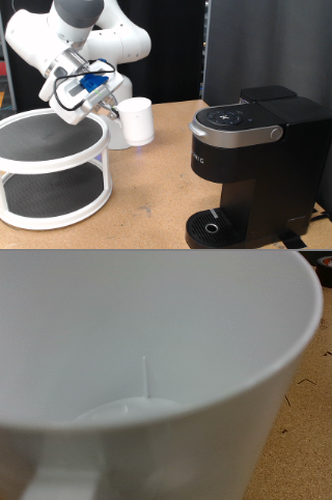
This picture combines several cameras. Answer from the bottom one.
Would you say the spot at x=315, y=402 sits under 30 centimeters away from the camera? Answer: No
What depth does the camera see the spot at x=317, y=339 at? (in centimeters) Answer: 59.4 centimeters
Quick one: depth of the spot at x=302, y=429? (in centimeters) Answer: 42.3 centimeters
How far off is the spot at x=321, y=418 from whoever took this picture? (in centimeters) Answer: 43.6 centimeters
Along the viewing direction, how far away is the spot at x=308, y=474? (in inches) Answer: 14.5 inches
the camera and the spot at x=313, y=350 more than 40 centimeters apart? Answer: Yes
